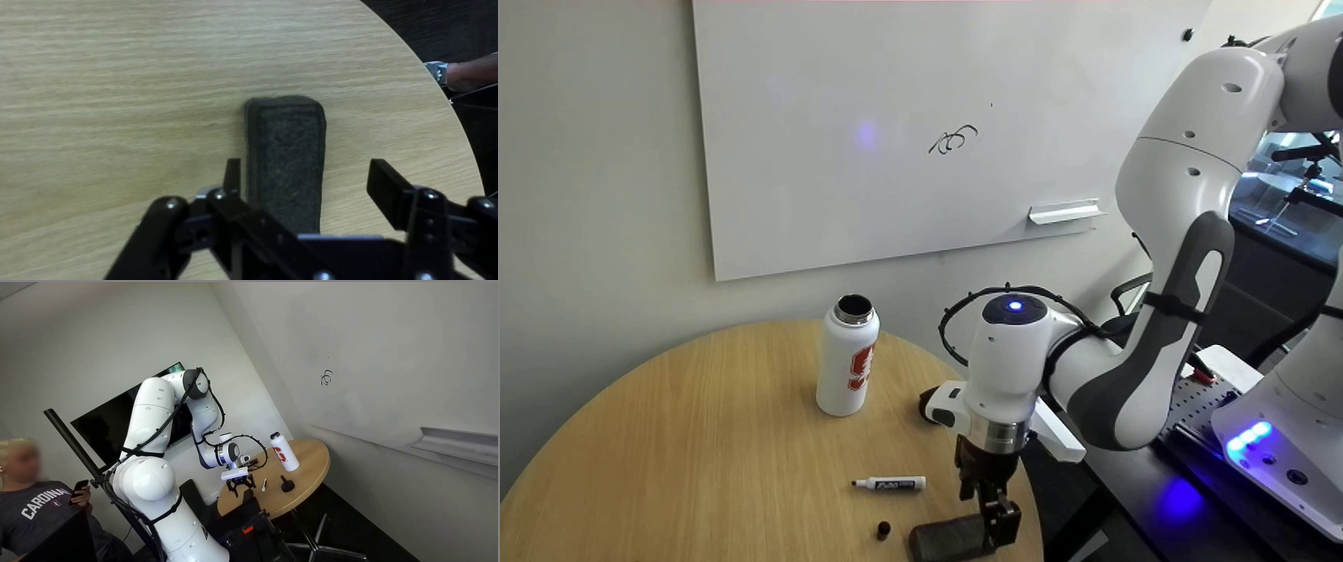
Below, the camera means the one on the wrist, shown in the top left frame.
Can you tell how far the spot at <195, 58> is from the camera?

Approximately 18.3 centimeters.

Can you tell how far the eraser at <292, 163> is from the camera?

Approximately 18.7 centimeters.

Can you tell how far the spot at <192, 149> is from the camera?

Approximately 19.7 centimeters.

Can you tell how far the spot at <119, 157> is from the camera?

Approximately 18.7 centimeters.

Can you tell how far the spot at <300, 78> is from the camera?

Approximately 20.3 centimeters.

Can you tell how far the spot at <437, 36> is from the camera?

Approximately 106.2 centimeters.

